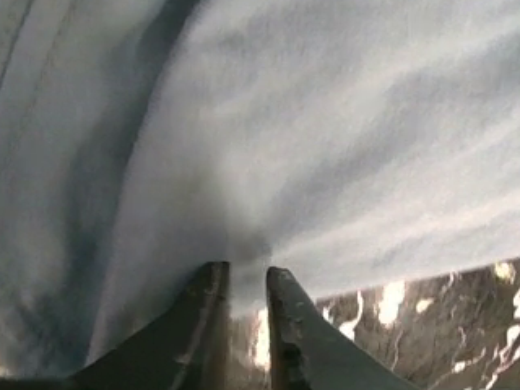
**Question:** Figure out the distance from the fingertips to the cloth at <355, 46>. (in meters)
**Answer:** 0.059

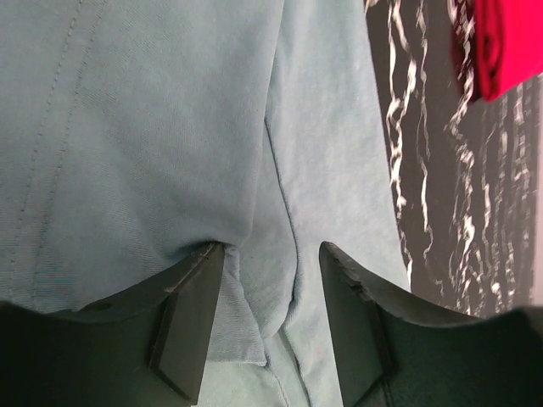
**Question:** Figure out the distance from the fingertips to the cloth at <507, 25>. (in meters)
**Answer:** 0.324

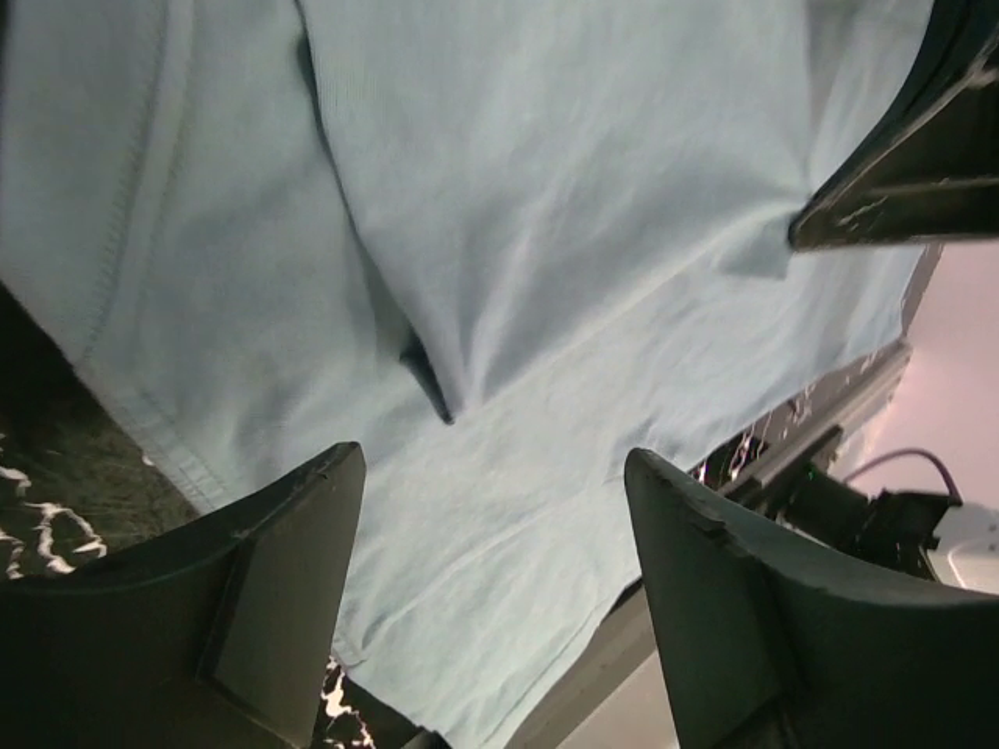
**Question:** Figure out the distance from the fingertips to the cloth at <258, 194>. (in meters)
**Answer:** 0.087

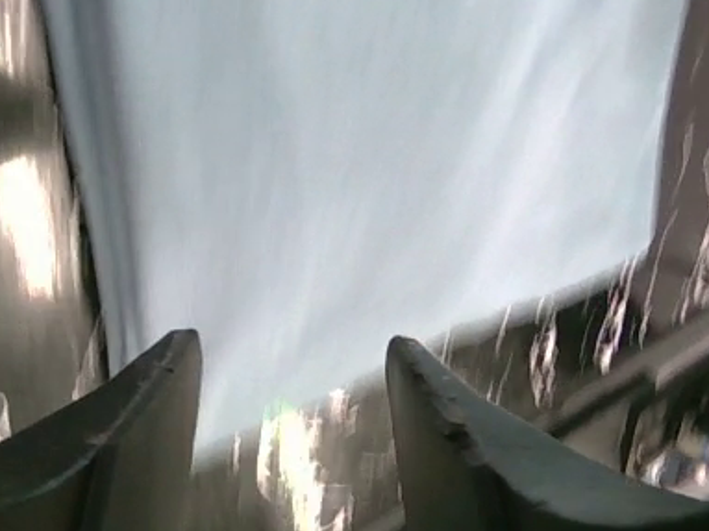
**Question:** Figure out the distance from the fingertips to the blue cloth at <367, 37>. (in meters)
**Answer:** 0.114

